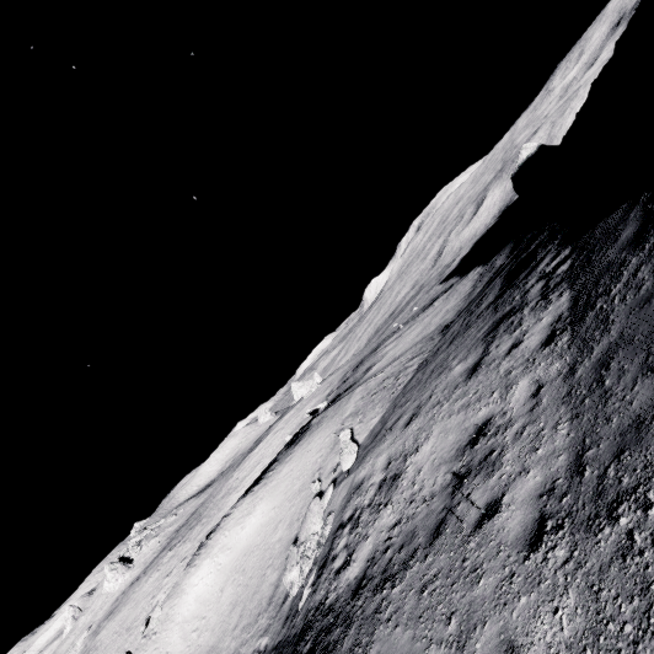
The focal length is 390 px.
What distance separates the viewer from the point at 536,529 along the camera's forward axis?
14.3 feet

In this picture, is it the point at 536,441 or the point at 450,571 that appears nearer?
the point at 450,571

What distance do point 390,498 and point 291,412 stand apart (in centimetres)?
2982

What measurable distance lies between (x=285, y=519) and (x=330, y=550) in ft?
18.5

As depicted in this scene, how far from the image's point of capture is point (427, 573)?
5.54 meters

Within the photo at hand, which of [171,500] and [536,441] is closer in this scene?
[536,441]

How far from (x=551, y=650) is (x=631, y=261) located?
18.6 ft

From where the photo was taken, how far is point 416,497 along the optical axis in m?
7.45

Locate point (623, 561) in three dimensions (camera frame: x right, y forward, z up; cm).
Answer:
(249, 319, -197)

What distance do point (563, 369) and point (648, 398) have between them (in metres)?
2.26

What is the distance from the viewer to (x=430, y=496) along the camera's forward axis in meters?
7.09

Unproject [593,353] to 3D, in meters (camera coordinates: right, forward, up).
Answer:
(3.91, 5.73, -0.41)

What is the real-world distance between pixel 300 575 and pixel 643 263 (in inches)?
406

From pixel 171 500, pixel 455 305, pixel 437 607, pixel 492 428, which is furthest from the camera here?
pixel 171 500

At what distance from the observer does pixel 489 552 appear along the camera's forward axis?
4.74 meters

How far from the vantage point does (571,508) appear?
4142 mm

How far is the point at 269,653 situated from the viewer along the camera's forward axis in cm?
954

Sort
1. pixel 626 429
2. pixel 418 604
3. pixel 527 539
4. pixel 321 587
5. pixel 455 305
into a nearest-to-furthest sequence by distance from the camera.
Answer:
pixel 626 429, pixel 527 539, pixel 418 604, pixel 321 587, pixel 455 305

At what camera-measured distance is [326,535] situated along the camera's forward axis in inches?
397

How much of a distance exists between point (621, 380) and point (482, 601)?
3059mm

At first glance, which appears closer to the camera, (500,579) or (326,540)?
(500,579)

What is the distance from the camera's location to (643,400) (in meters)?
4.11

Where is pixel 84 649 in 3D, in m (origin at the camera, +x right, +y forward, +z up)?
(-23.78, 37.58, -31.76)
